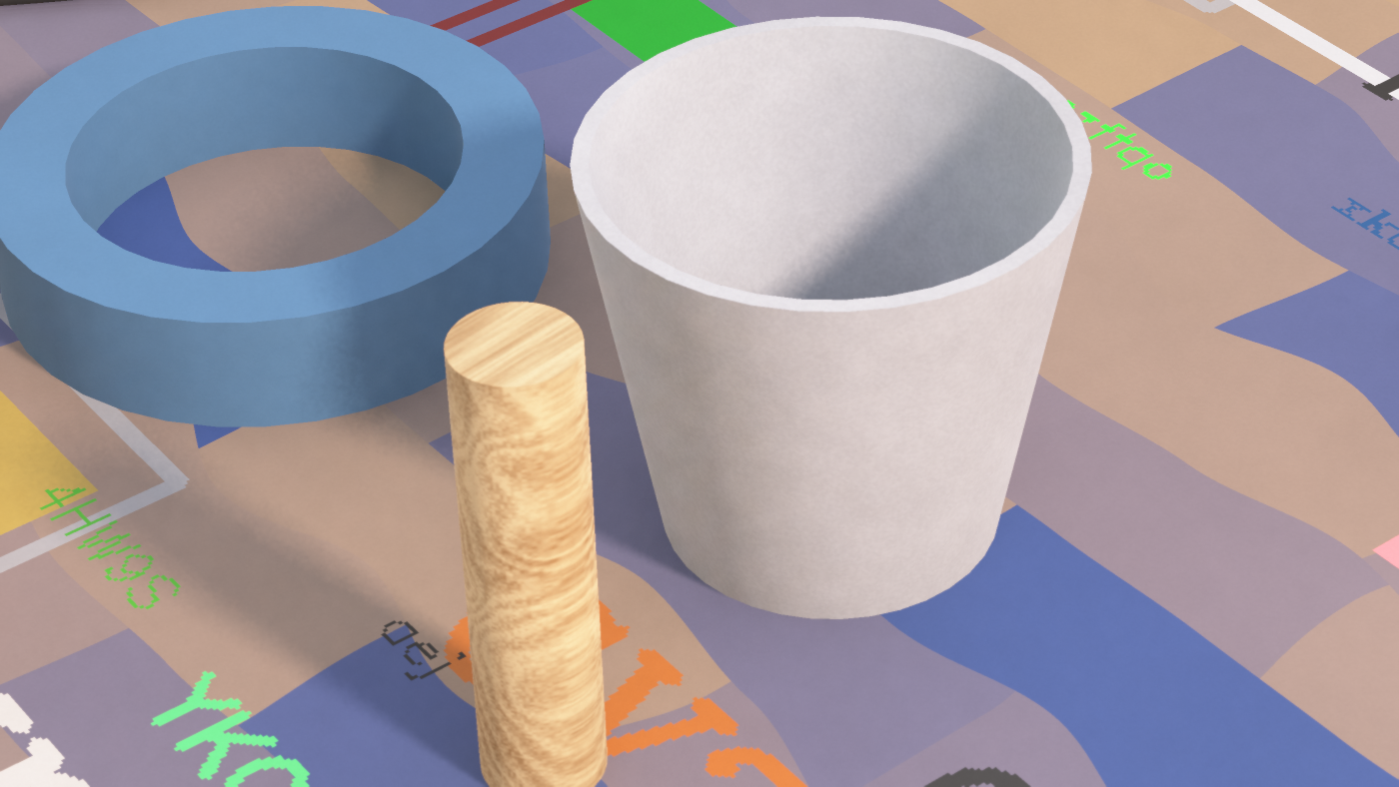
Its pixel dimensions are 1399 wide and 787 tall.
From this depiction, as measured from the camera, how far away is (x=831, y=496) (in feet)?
1.847

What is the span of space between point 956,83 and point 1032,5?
153mm

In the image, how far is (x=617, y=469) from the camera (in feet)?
2.033

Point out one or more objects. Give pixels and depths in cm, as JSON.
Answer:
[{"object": "cup", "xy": [830, 202], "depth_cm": 61.0}]

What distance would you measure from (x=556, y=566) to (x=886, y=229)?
0.117 m

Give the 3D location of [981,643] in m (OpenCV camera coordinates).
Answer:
(0.048, 0.042, 0.581)

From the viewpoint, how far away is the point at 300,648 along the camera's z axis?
0.584 m

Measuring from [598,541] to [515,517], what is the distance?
0.089 m

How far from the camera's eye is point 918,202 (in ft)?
1.988

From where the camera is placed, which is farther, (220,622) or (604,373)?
(604,373)

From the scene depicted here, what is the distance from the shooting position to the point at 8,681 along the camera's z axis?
580 millimetres

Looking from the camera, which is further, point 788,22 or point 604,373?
point 604,373

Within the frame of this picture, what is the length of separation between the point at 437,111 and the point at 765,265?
96 millimetres

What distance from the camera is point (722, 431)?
1.831 ft

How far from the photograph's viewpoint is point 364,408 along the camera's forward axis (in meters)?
0.635

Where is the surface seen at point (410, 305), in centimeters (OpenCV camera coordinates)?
(-5.3, -1.6, 62.6)

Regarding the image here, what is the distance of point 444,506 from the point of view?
613 millimetres
